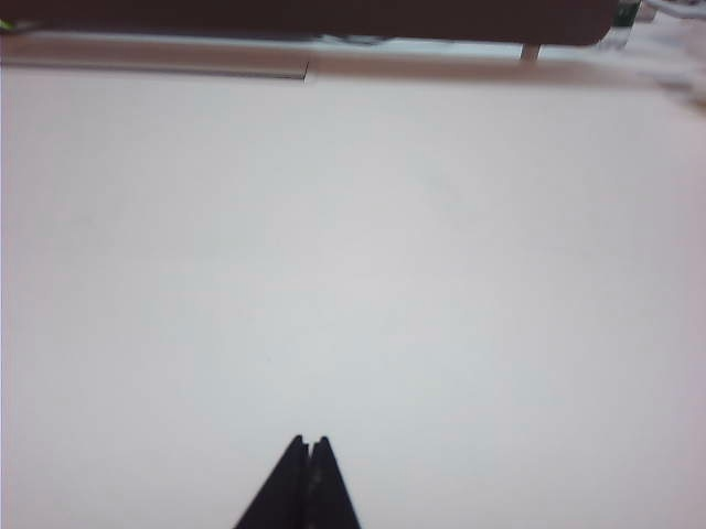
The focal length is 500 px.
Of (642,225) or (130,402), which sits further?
(642,225)

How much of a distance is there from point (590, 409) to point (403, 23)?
0.592 m

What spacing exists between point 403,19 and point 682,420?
0.602 meters

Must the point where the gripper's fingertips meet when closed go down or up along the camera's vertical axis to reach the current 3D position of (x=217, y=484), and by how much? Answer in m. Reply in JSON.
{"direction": "down", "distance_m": 0.052}

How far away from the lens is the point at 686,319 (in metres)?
0.295

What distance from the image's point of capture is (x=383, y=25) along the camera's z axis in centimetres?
68.3

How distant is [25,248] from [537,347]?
0.317m

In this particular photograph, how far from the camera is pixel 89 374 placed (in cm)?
24.4

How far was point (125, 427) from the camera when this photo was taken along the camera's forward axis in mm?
222

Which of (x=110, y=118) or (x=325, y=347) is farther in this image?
(x=110, y=118)

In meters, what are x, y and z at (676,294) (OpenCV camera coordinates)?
(0.196, 0.020, 0.312)

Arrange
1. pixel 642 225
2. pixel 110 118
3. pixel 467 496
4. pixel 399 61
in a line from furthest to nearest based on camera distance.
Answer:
1. pixel 399 61
2. pixel 110 118
3. pixel 642 225
4. pixel 467 496

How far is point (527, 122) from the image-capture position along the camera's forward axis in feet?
1.710

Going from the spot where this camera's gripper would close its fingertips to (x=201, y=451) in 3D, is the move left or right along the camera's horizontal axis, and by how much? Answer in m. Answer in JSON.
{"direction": "left", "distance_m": 0.058}

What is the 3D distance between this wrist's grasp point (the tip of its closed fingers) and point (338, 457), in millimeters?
127

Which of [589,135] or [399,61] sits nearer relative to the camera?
[589,135]

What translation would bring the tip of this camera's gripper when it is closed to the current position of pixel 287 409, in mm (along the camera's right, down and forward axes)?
(-24, 31, 137)

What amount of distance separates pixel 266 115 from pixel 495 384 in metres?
0.371

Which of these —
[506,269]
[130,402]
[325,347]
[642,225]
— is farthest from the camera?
[642,225]

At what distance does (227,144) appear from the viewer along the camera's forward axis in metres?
0.452

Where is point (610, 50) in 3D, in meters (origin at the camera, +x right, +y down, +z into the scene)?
(0.374, -0.317, 0.750)

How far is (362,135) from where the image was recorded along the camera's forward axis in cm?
48.2

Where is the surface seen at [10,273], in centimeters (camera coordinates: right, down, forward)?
(-20.8, 0.7, 30.0)

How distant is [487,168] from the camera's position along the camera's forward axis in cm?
43.7

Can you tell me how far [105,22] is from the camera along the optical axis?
687mm

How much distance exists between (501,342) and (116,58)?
23.47 inches

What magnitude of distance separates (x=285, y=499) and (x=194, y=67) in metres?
0.628
